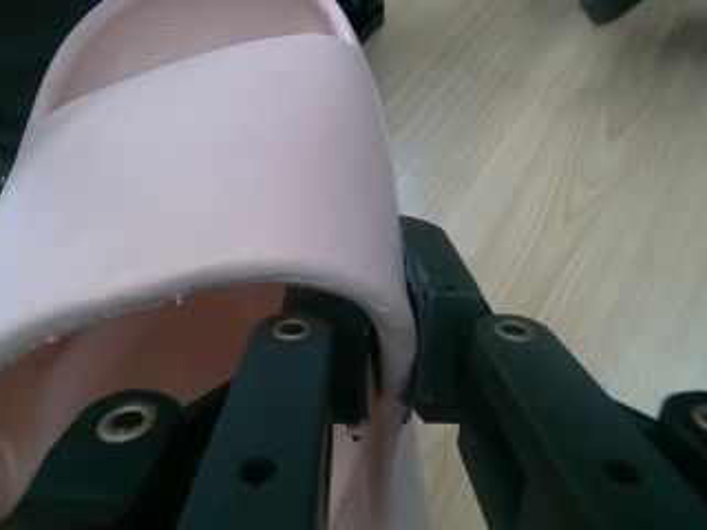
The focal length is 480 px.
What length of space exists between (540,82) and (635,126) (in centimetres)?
6.5

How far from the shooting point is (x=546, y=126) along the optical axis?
29.8cm

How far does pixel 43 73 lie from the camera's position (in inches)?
6.08

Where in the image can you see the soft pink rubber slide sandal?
(210,186)

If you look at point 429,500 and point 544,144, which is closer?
point 429,500

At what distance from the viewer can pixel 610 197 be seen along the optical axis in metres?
0.274

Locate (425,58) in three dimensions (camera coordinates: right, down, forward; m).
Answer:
(0.049, -0.141, 0.327)

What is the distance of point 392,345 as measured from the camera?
0.290 ft

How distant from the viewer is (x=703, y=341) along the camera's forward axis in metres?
0.235

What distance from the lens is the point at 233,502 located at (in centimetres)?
4.7

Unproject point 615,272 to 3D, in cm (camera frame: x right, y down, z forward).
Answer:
(13.7, 0.4, 25.2)

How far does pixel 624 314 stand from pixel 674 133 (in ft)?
0.441

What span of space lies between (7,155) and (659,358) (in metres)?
0.285

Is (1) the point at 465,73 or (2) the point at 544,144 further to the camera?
(1) the point at 465,73

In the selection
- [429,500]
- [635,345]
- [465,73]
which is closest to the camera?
[429,500]

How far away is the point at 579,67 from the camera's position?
32.3cm

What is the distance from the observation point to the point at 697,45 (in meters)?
0.334

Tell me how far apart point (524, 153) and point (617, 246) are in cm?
7.5
